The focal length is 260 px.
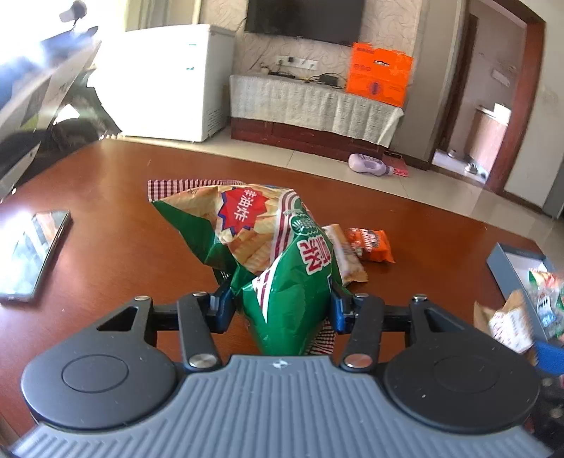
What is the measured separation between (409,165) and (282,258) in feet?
7.83

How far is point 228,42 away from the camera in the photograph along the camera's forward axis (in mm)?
1668

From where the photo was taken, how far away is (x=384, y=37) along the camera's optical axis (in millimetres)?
1627

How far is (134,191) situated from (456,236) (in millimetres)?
565

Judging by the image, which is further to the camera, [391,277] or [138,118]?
[138,118]

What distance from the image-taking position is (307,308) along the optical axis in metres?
0.10

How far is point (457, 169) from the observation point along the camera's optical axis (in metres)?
2.41

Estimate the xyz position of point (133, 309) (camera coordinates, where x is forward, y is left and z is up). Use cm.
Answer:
(8.4, 5.6, -3.4)

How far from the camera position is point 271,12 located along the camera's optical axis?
162.6cm

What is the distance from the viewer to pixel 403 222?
41.3 cm

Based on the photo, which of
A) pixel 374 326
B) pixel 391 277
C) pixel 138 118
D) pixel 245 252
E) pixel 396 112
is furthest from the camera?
pixel 138 118

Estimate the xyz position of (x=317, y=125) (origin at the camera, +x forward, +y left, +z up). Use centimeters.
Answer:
(178.1, -26.6, 67.2)

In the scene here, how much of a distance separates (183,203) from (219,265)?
0.03m

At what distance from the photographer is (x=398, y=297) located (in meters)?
0.28

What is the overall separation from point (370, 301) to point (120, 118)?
232.7cm

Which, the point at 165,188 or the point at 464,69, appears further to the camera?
the point at 464,69

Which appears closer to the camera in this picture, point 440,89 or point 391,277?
point 391,277

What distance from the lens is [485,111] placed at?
2425mm

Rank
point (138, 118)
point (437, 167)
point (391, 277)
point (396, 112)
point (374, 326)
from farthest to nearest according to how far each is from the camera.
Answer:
point (437, 167)
point (138, 118)
point (396, 112)
point (391, 277)
point (374, 326)

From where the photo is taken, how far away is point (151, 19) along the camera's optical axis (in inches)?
65.49

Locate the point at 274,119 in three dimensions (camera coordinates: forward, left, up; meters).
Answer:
(1.825, 0.044, 0.732)

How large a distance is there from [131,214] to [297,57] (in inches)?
81.84

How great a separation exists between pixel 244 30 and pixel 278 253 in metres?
2.32
